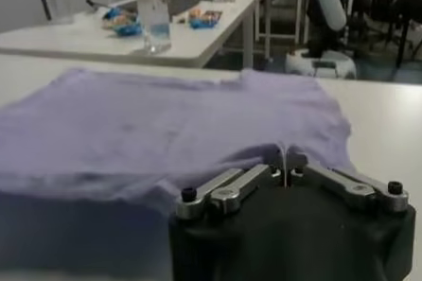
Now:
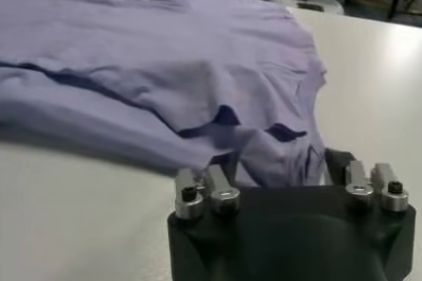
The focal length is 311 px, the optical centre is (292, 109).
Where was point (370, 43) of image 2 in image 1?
[382, 102]
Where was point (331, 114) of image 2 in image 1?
[363, 156]
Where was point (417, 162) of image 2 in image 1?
out of view
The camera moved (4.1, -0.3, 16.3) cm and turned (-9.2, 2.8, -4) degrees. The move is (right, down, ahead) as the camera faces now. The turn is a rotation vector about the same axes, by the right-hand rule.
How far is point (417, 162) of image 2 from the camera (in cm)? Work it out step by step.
In image 1: out of view, so can't triangulate
Depth ≈ 27.4 cm
